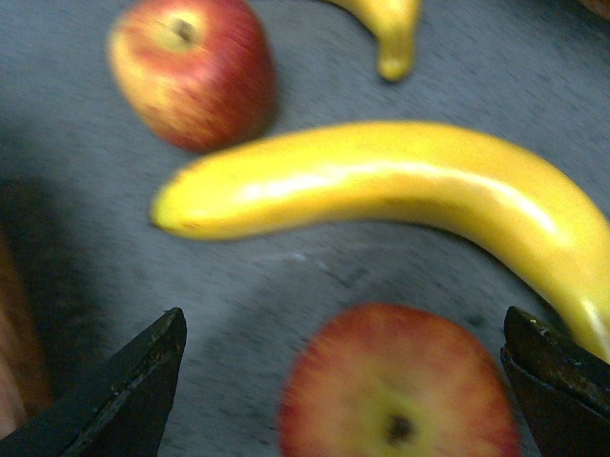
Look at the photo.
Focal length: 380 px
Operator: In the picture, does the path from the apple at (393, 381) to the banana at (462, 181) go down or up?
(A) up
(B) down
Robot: A
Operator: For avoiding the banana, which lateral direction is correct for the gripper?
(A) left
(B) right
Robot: A
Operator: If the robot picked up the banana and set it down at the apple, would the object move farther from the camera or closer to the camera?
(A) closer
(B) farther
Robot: A
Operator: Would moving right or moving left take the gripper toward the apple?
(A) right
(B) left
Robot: A
